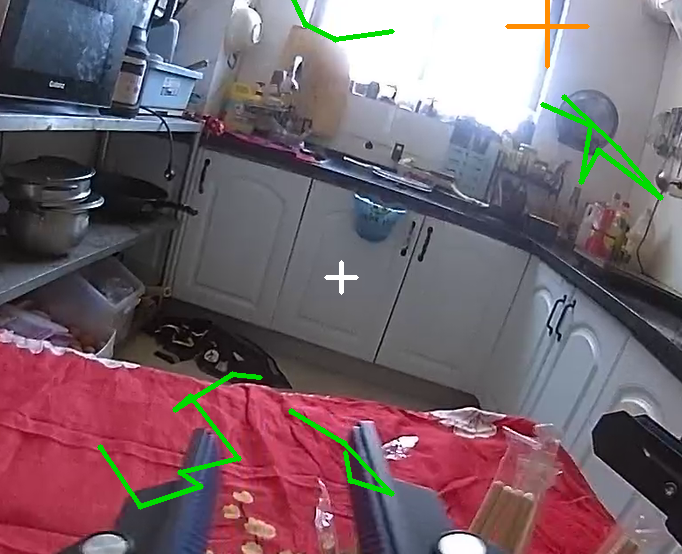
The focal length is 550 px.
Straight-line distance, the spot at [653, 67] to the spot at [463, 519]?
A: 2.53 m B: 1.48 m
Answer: A: 2.53 m
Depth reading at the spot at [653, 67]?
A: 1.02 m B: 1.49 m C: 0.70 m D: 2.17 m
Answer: D: 2.17 m
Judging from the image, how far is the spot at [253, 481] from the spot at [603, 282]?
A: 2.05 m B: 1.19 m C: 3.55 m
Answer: B: 1.19 m
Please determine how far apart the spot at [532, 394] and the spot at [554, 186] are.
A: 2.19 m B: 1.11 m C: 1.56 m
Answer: B: 1.11 m
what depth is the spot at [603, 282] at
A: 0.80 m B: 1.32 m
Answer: B: 1.32 m
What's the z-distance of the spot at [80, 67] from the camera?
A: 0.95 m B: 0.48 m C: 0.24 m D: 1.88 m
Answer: A: 0.95 m
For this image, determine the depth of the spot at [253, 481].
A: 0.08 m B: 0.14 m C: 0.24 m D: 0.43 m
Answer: D: 0.43 m
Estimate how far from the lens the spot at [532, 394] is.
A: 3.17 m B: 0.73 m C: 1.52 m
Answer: C: 1.52 m
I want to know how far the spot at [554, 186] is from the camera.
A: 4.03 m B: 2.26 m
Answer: B: 2.26 m
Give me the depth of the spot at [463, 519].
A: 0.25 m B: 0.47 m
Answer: B: 0.47 m
